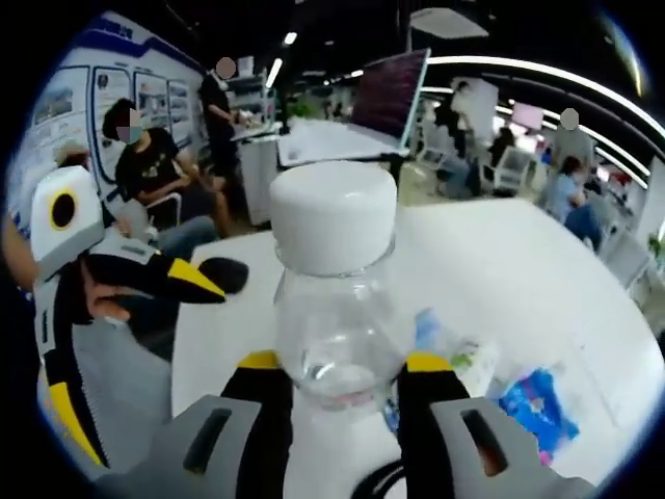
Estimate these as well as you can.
- Looking at this photo, would you say point (186, 253) is nearer to the camera than point (523, 281)?
- no
- Looking at this photo, would you say point (187, 358) is nearer to the camera than point (456, 247)?
- yes
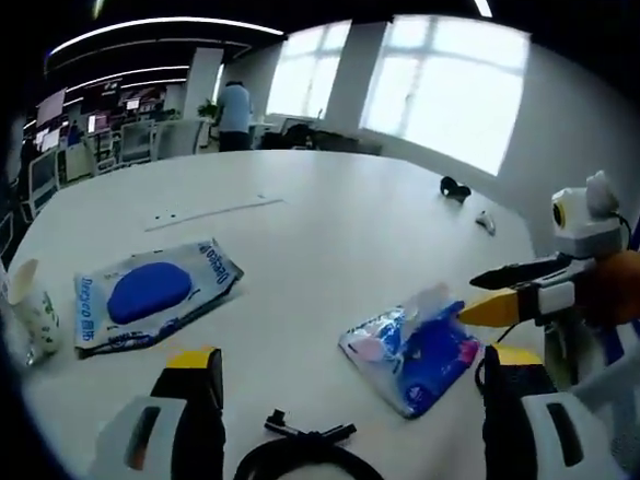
- Looking at this photo, would you say point (370, 70) is nearer to the camera than point (543, 271)?
- no
- Looking at this photo, would you say point (264, 138) is nearer to the camera than point (476, 153)?
- no
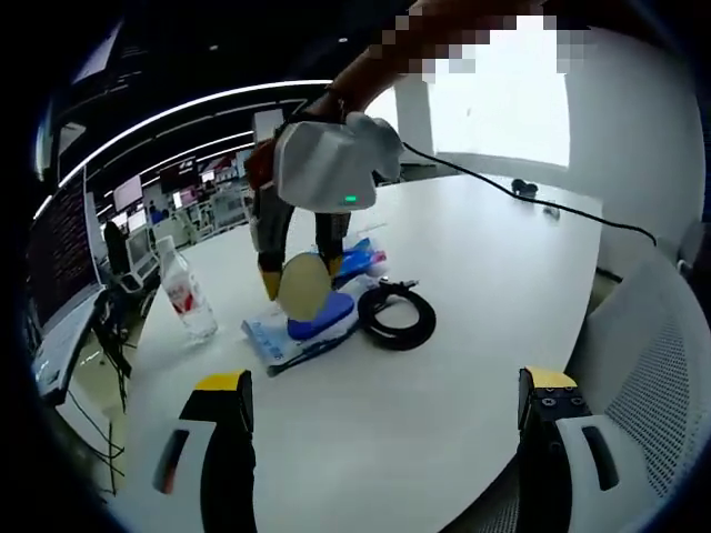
- Looking at this photo, would you say point (268, 343) is nearer to the camera than point (229, 329)?
- yes
- Looking at this photo, would you say point (516, 330) is nearer to the camera than point (341, 421)?
- no
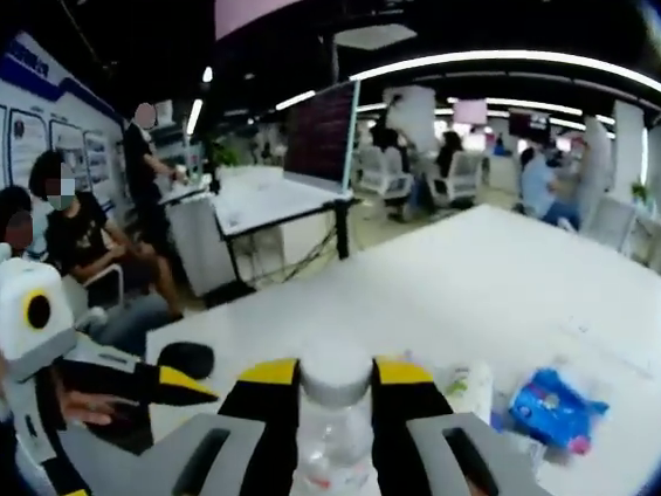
- Looking at this photo, would you say point (206, 339) is nearer to the camera than point (206, 231)?
- yes
- Looking at this photo, would you say point (274, 266) is nearer to the camera than point (212, 398)?
- no
